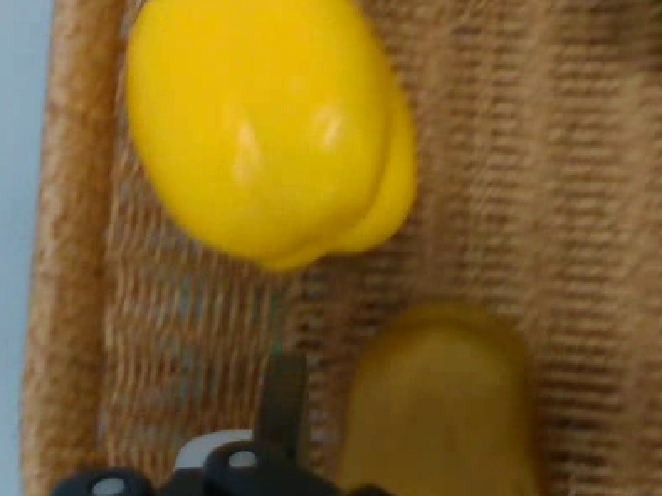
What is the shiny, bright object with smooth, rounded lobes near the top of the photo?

It looks like a yellow bell pepper, possibly a toy one.

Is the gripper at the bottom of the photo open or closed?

It's hard to tell, because only part of the gripper is in view.

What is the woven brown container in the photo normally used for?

Holding or carrying things

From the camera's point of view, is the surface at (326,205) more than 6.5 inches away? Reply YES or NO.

YES

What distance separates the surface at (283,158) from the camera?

9.6 inches

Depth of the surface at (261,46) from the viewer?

9.7 inches

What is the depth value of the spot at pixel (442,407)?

9.3 inches

